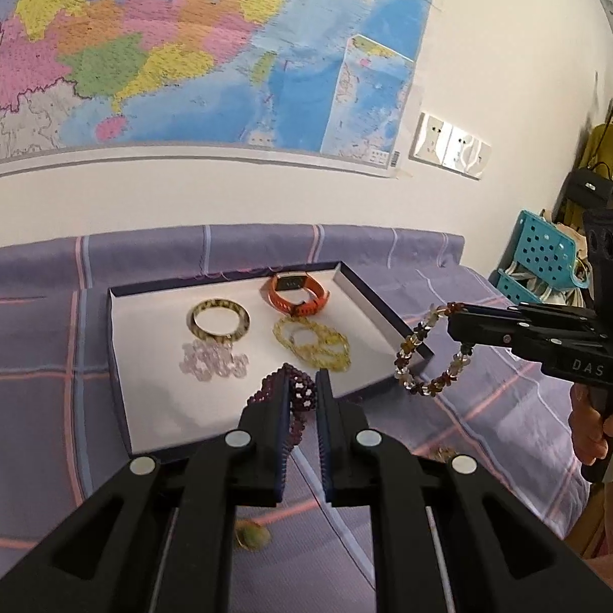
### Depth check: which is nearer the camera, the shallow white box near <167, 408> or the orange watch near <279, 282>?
The shallow white box.

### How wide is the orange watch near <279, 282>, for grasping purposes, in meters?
0.075m or so.

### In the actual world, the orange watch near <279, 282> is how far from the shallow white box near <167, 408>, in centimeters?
20.5cm

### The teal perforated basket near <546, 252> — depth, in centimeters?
I'd say 73.1cm.

